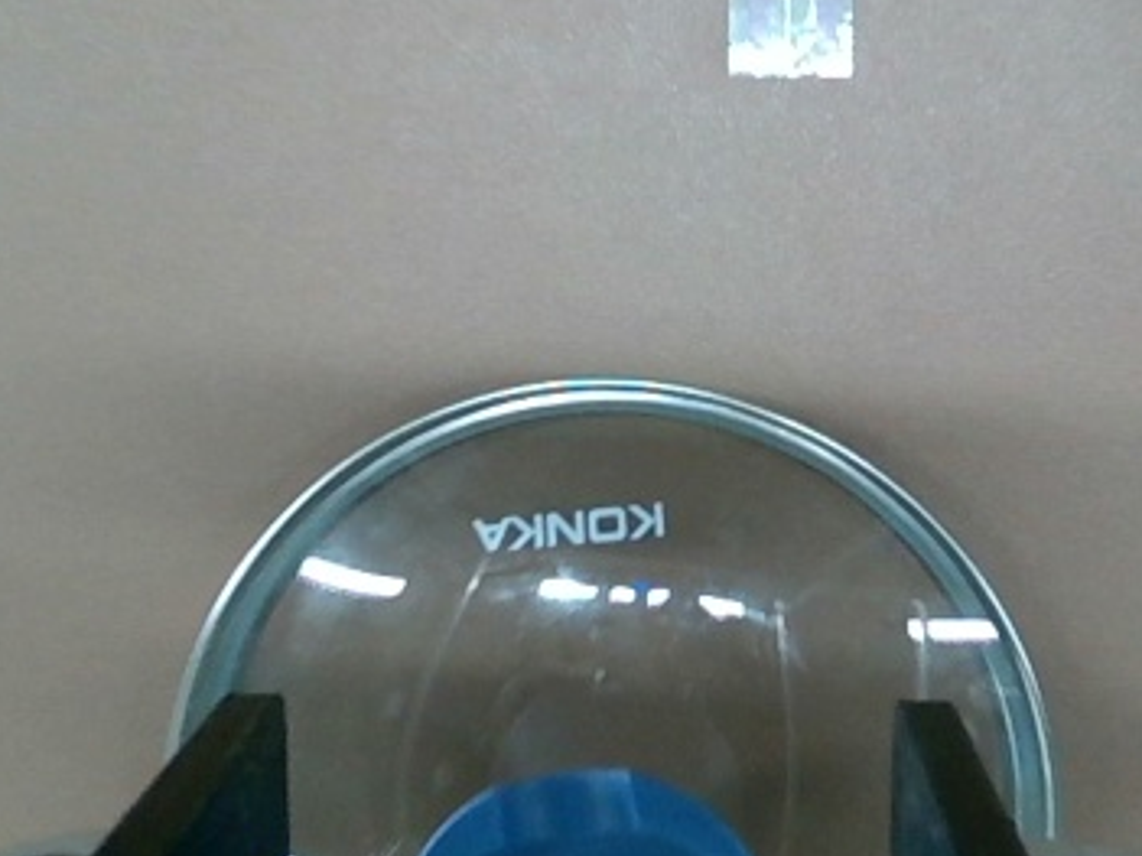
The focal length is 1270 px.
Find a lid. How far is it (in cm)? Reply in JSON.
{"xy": [649, 577], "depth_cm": 24.6}
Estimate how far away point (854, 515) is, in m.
0.245
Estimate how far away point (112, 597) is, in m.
0.251
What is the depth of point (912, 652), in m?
0.245
